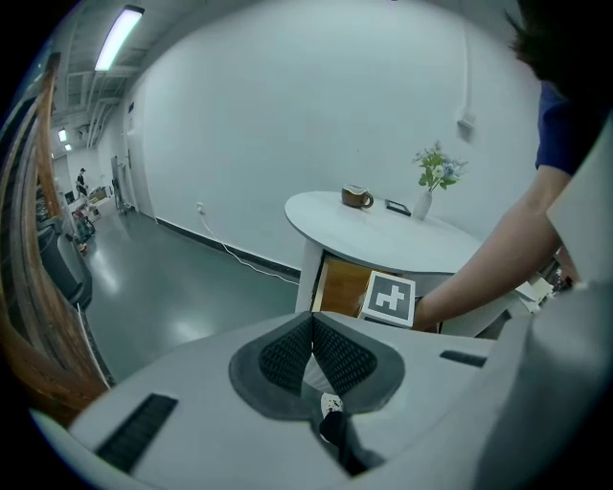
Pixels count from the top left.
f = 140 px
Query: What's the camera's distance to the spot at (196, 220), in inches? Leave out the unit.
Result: 48.4
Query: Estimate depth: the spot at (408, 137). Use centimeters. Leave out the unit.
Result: 53.0
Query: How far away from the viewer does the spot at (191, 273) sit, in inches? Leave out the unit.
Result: 40.4
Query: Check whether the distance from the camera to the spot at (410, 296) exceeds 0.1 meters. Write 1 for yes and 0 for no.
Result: 1
